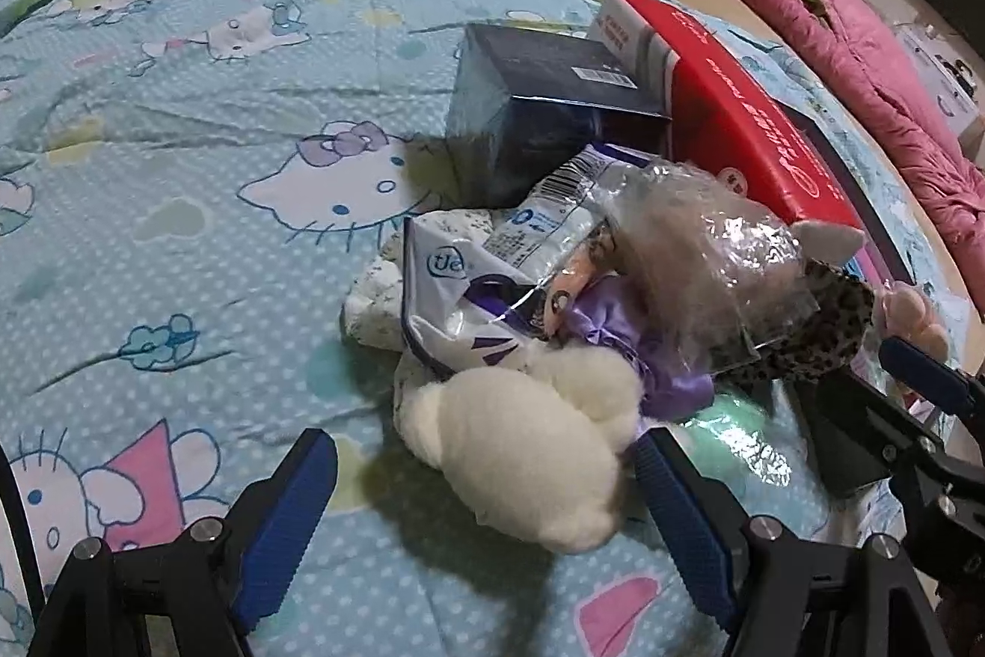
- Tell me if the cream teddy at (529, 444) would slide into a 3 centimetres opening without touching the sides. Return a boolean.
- false
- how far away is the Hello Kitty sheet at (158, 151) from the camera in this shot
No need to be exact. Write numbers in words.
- sixteen centimetres
